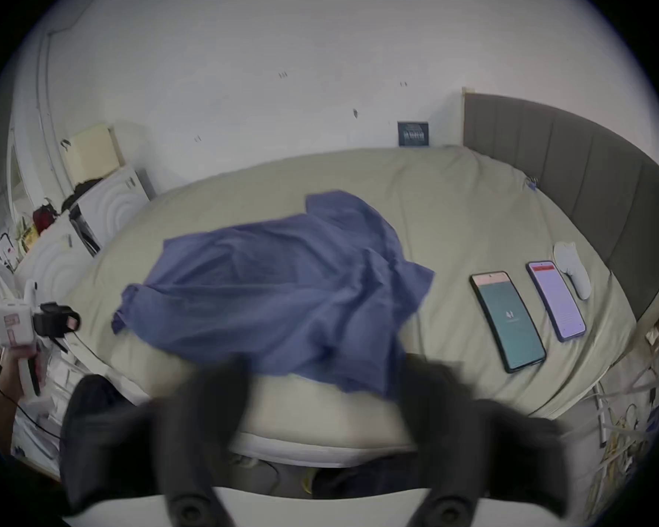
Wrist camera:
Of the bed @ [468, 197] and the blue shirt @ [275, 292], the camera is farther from the bed.
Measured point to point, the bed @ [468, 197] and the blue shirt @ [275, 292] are 50.5 centimeters apart.
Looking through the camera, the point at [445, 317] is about 25.4 centimeters away.
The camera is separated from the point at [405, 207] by 45.2 centimeters.
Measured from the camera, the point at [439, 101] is 80.8 centimeters away.
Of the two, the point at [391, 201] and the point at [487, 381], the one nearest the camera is the point at [487, 381].
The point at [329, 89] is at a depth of 84.3 centimeters.
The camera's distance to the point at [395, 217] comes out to 43.1 centimeters.
